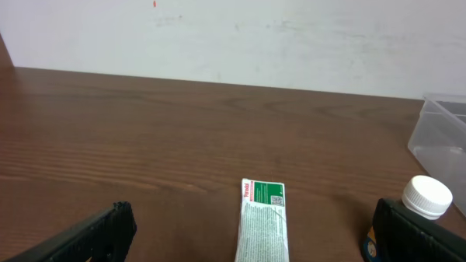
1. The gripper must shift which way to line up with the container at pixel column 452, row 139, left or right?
right
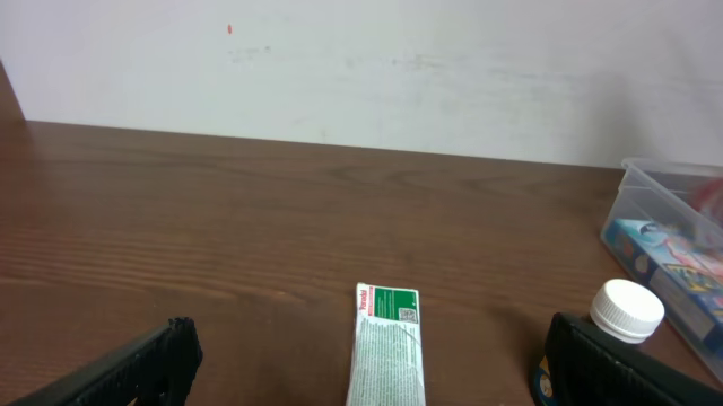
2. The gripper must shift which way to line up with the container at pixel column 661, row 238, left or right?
right
